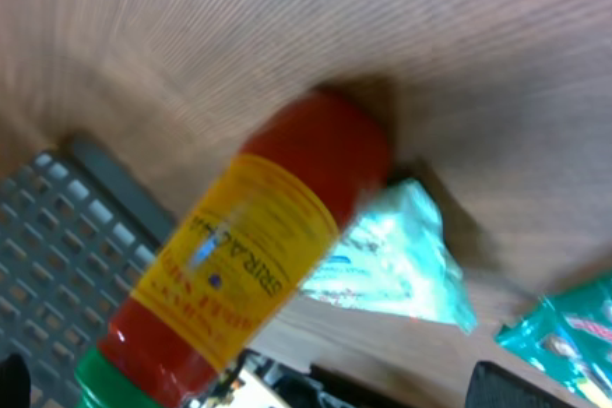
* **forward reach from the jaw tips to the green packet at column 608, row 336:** 7.5 centimetres.
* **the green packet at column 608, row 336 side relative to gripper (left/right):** Right.
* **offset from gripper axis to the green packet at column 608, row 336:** 14.6 centimetres right, 4.9 centimetres down.
